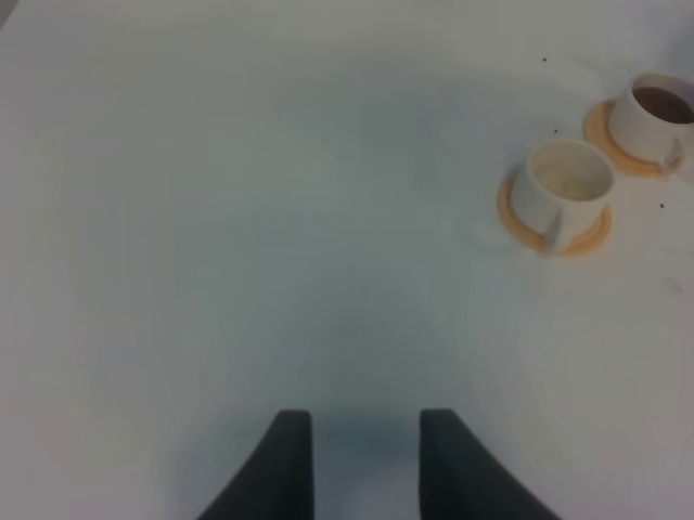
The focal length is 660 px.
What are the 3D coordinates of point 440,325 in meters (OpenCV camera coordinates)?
(0.063, 0.046, 0.440)

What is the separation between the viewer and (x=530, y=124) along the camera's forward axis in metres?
0.569

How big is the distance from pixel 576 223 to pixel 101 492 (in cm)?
34.2

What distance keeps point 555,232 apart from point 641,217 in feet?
0.325

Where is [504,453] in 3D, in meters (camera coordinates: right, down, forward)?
(0.092, 0.115, 0.386)

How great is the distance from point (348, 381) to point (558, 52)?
406 millimetres

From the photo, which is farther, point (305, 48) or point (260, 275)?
point (305, 48)

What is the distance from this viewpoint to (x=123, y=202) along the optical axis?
0.497 meters

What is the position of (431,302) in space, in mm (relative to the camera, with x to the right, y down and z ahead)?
(58, 32, 452)

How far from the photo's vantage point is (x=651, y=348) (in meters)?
0.436

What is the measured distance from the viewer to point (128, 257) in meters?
0.466

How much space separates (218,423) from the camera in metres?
0.391

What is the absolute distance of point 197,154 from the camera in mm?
531

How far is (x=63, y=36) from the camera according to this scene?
2.025 ft

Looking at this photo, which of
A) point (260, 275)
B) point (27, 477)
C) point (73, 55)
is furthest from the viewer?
point (73, 55)

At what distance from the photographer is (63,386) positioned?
0.403m

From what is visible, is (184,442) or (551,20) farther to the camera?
(551,20)

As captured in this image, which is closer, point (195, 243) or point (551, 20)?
point (195, 243)

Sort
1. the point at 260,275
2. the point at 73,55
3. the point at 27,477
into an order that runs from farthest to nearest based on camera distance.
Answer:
the point at 73,55
the point at 260,275
the point at 27,477

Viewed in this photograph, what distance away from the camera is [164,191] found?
506 millimetres

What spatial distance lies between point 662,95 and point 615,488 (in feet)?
1.072

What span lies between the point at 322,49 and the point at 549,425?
0.396 m

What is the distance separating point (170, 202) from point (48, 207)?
0.088 m
